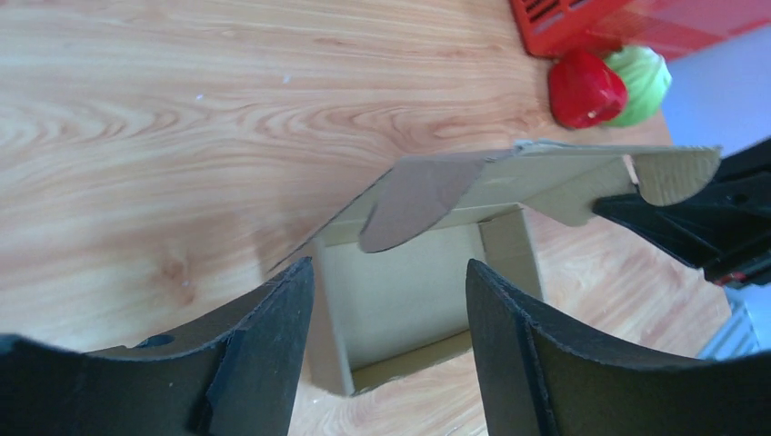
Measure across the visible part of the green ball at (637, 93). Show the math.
Real size ≈ 9.2 cm
Edges: (637, 123), (638, 47)
Apparent size = √((638 - 637)² + (123 - 47)²) = 76 px
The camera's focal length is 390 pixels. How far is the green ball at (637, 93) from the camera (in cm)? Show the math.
Distance = focal length × real size / apparent size = 390 × 9.2 / 76 = 47.2 cm
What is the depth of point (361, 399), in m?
0.27
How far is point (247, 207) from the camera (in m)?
0.26
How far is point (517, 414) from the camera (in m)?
0.09
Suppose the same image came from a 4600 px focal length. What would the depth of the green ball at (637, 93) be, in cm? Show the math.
Distance = focal length × real size / apparent size = 4600 × 9.2 / 76 = 556.8 cm
